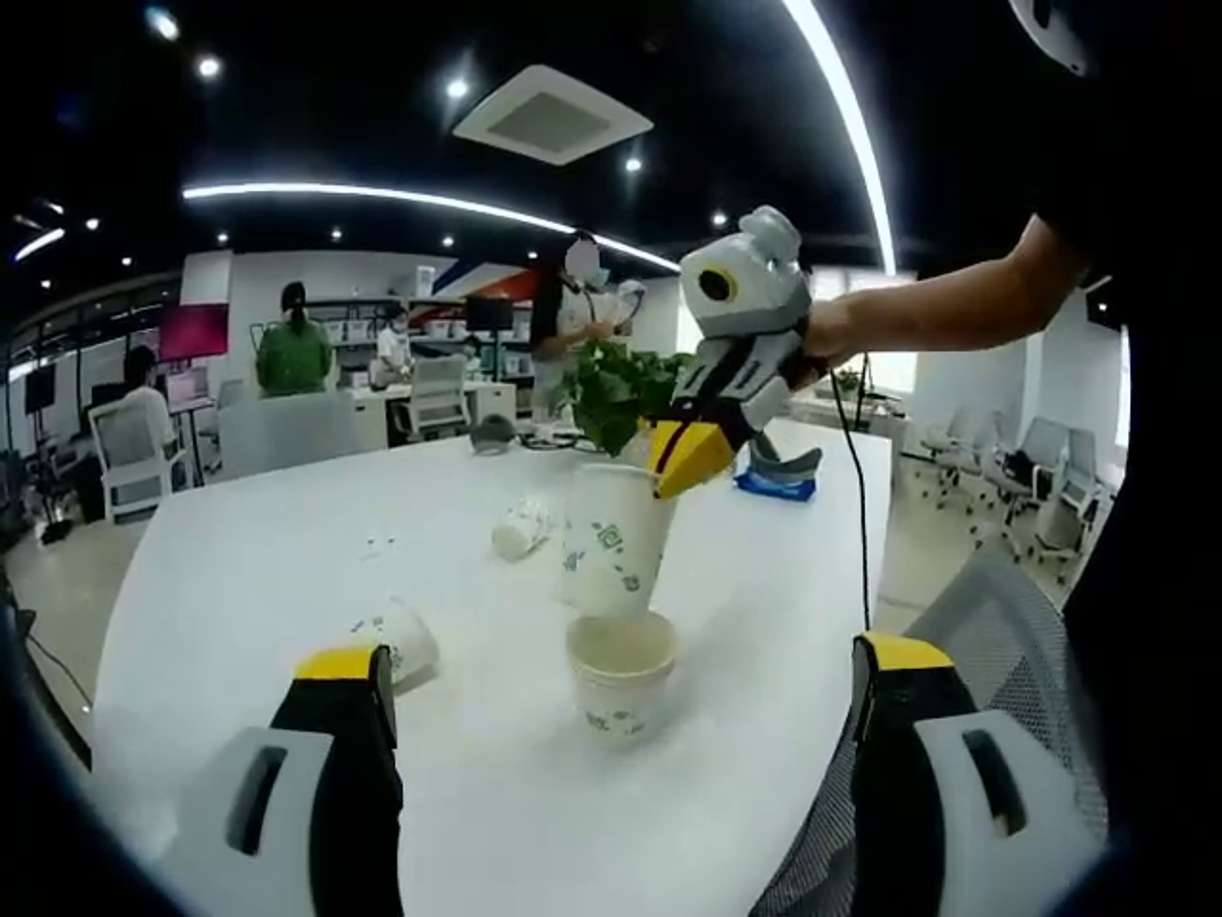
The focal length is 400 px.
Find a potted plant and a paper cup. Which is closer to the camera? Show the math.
Potted plant: pixel (617, 386), depth ~ 81.9 cm
Paper cup: pixel (617, 526), depth ~ 21.5 cm
Depths: 21.5 < 81.9
Answer: paper cup
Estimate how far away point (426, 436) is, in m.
2.890
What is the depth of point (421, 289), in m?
4.889
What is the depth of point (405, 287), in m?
4.819
